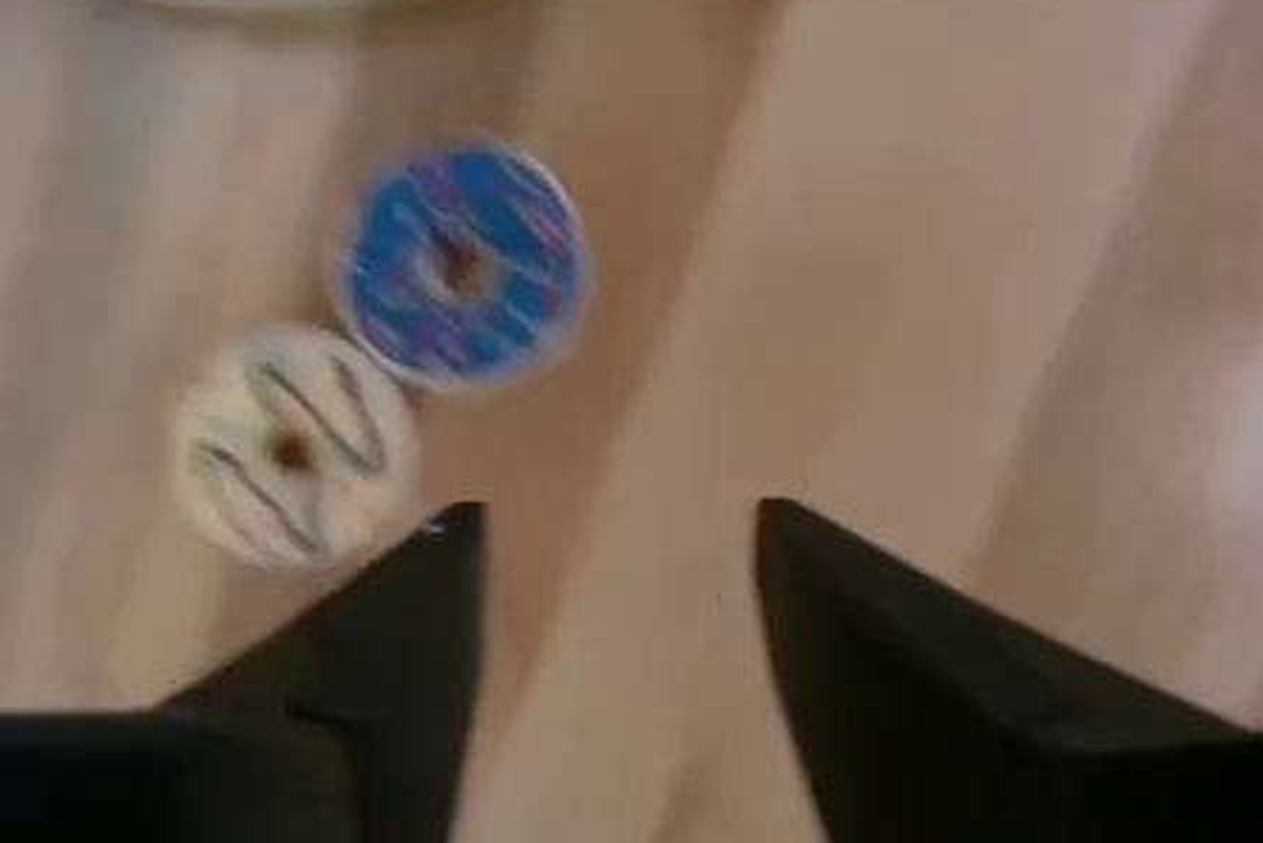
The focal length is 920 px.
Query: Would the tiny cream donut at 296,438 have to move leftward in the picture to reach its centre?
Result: no
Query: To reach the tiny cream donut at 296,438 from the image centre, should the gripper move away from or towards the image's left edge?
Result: towards
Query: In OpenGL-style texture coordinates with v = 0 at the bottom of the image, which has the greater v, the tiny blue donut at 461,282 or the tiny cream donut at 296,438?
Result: the tiny blue donut
